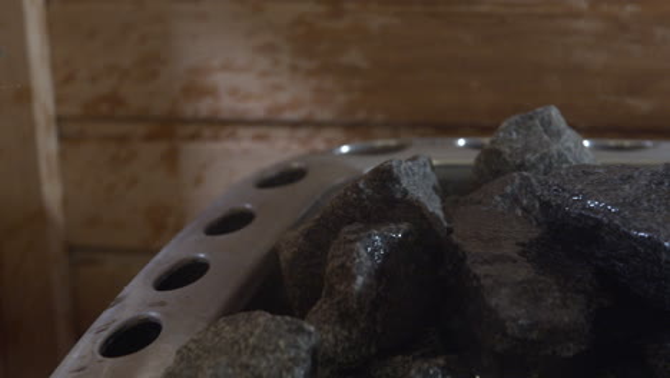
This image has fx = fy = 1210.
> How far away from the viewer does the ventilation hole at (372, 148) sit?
74.0 centimeters
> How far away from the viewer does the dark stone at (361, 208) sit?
56.8 centimeters
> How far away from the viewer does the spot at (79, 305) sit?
100.3 centimeters
